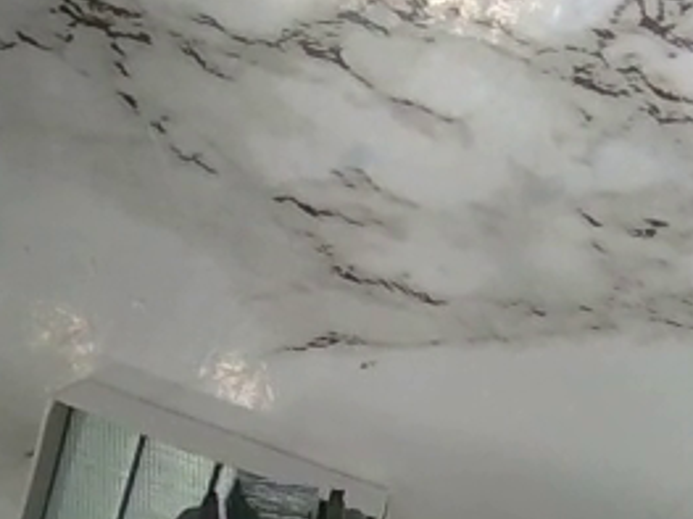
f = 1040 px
[request] Camera-to-pixel (227, 272) range? Report lengths in inches. Digits only.
[reply] 6.3
[request] Taking depth into account, what's the distance between pixel (177, 404) and pixel (280, 35)? Report lengths in inches. Digits only.
[reply] 2.3
[request] Could you estimate how far pixel (280, 35) is from the camera? Report lengths in inches. Digits only.
[reply] 6.1
[request] If you measured straight from pixel (422, 188) to pixel (59, 56) with a ruler, what would you get? Report lengths in inches. Digits only.
[reply] 2.3
[request] Compute the depth of pixel (59, 56) in camera coordinates. Report lengths in inches. Digits only.
[reply] 6.4
[request] Where along the depth axis is pixel (27, 35), counting from the camera? Report lengths in inches. Digits only.
[reply] 6.4
[request] From where this photo was taken, how far away is pixel (177, 404)? Report lengths in inches. Digits only.
[reply] 6.5
[request] Quick one: depth of pixel (264, 507)? Report lengths in inches. Digits only.
[reply] 6.4
